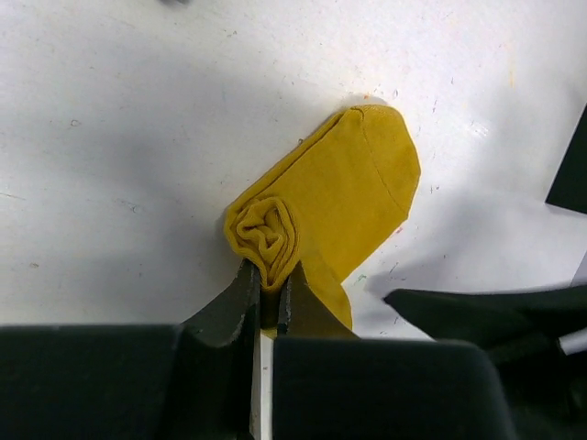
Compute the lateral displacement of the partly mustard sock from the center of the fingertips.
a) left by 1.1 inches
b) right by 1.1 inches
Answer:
b
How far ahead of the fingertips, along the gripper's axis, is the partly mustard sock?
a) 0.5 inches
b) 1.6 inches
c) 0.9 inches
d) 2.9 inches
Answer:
b
